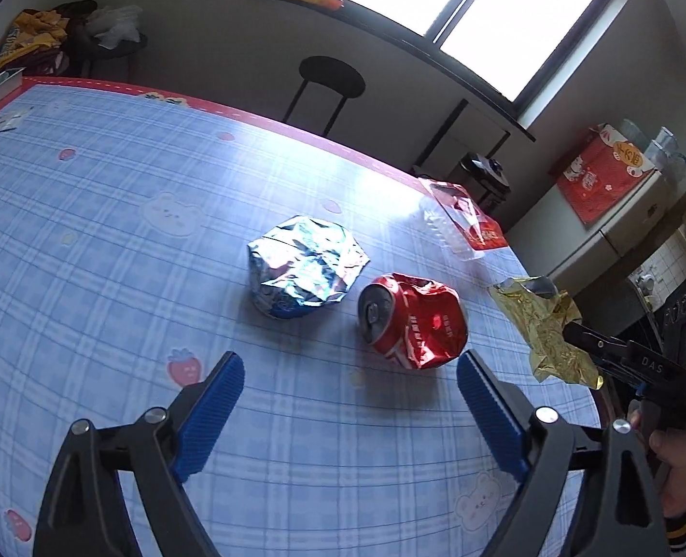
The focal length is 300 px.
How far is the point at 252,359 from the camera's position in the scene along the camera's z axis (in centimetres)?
21.0

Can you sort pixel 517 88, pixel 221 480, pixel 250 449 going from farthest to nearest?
pixel 517 88, pixel 250 449, pixel 221 480

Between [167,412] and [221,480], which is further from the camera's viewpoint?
[221,480]

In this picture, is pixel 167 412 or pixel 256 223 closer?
pixel 167 412

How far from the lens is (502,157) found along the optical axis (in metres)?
1.40

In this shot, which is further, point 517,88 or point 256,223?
point 517,88

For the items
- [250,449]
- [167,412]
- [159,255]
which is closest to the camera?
[167,412]

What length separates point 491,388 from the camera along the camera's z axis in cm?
8.1

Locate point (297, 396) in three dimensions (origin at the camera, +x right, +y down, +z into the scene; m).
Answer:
(-0.034, 0.088, 0.207)

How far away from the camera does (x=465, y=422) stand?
0.834 ft

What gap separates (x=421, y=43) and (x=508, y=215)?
49.87 inches

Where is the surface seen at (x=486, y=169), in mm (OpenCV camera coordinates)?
(602, -462, 1090)

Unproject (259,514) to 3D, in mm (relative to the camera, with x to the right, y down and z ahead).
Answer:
(-55, 153, 142)

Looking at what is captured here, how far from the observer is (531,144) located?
1.32m

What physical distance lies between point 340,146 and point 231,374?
46.3 cm

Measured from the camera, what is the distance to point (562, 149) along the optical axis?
1.33 m

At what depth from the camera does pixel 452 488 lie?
8.01 inches

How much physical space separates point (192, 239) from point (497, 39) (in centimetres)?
163.7

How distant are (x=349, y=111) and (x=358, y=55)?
0.27m

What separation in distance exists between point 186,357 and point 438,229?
0.39 meters

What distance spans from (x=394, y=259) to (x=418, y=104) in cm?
113.2

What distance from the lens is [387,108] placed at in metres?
1.16

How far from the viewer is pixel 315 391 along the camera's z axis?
0.709ft
